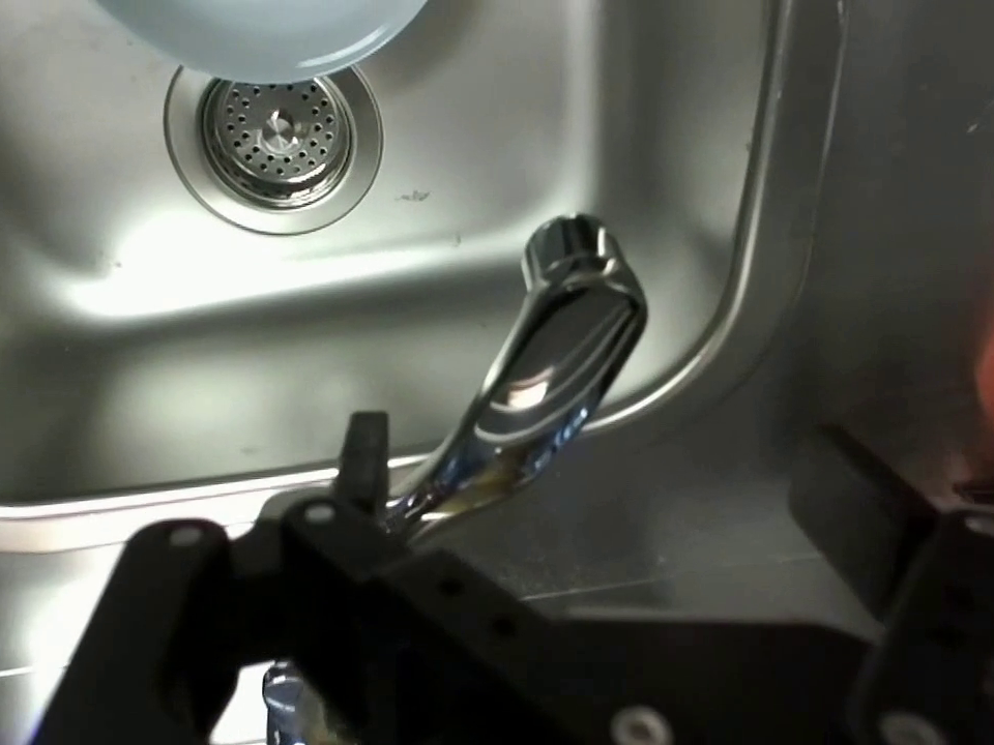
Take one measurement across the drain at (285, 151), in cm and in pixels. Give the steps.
True size: about 12.3 cm
Endpoints: (170, 151), (380, 151)
Apparent size = 380 - 170 = 210 px
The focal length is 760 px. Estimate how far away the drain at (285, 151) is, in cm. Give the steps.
Distance = focal length * true size / apparent size = 760 * 12.3 / 210 = 44.5 cm
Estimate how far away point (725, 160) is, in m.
0.37
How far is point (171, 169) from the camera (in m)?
0.45
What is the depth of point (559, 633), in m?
0.08
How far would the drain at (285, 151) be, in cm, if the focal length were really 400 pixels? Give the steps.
Distance = focal length * true size / apparent size = 400 * 12.3 / 210 = 23.4 cm
